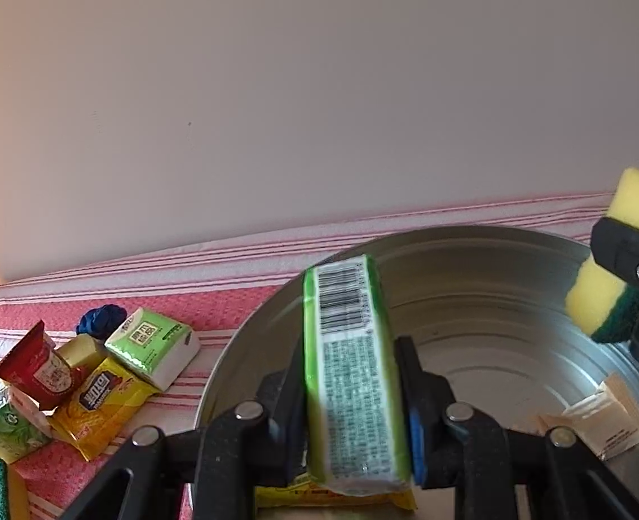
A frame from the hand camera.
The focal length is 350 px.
the point at column 271, row 241 range from camera: 35.9 centimetres.
closer to camera (the point at column 532, row 295 vs the point at column 591, row 144): The point at column 532, row 295.
sensor-to-point at column 334, row 103 distance: 32.1 centimetres.
measured depth of the point at column 586, row 183: 37.6 centimetres.
sensor-to-point at column 125, row 165 distance: 34.2 centimetres.
the point at column 171, row 271 depth: 33.8 centimetres.
the point at column 334, row 103 → the point at column 171, row 271 length: 23.7 centimetres.
distance between the point at column 591, row 144 and the point at column 271, row 241: 43.6 centimetres.
